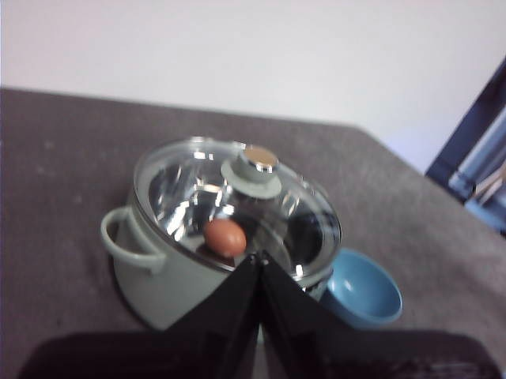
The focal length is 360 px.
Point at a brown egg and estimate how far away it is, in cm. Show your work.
Location: (225, 237)
Opposite edges: (205, 238), (245, 238)
Size in pixels = 245 - 205 = 40 px
Physical size ≈ 4.9 cm
Depth = focal length × physical size / size in pixels = 360 × 4.9 / 40 = 44.1 cm
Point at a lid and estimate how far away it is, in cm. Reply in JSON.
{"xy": [195, 181], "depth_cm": 46.8}
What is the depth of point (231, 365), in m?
0.08
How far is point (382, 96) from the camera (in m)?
1.21
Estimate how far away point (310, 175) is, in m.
0.80
